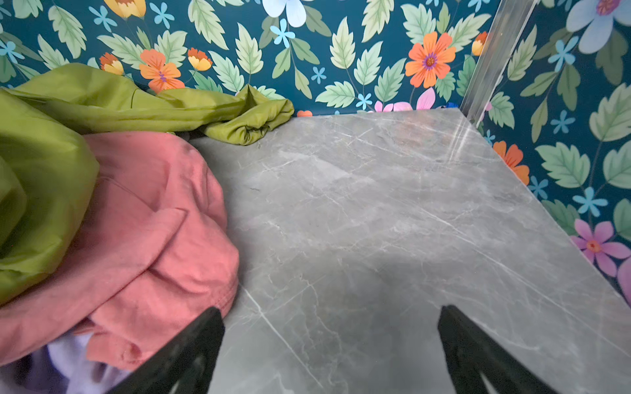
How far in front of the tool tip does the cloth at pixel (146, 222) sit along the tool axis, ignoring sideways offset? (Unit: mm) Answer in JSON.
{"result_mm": 132}

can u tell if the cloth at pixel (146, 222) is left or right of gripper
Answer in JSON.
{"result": "left"}

